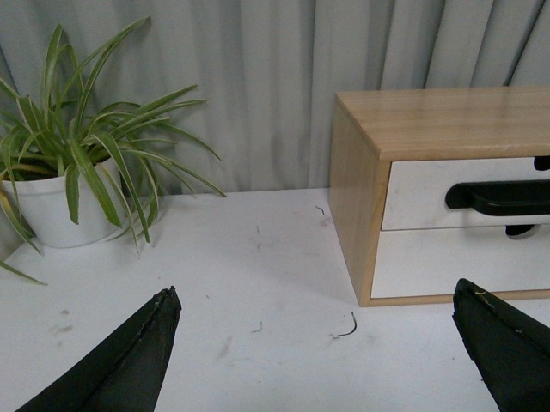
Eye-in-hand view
Estimate the camera's range to the potted plant near [60, 202].
(a) 48.9 centimeters
(b) 96.8 centimeters

(a)

Report the depth value at the surface at [453, 176].
(a) 5.8 centimeters
(b) 10.3 centimeters
(c) 18.5 centimeters
(d) 33.2 centimeters

(d)

Need depth of the surface at [473, 175] from the camera.
(a) 63.9 centimeters
(b) 33.3 centimeters

(b)

I'd like to know which is nearer the camera: the surface at [354, 395] or the surface at [422, 26].
(a) the surface at [422, 26]
(b) the surface at [354, 395]

(b)

depth of the surface at [161, 44]
(a) 15.5 centimeters
(b) 29.0 centimeters
(c) 54.3 centimeters
(d) 8.3 centimeters

(c)

Guess how far the surface at [485, 199] is from the lens.
(a) 68.4 centimeters
(b) 144.5 centimeters
(c) 32.4 centimeters

(c)

Estimate the distance from the camera to the surface at [306, 387].
(a) 69.0 centimeters
(b) 34.3 centimeters

(b)

how far is it the potted plant near [60, 202] to the surface at [422, 26]
(a) 216.1 centimeters
(b) 115.6 centimeters
(c) 33.1 centimeters
(d) 61.8 centimeters

(d)

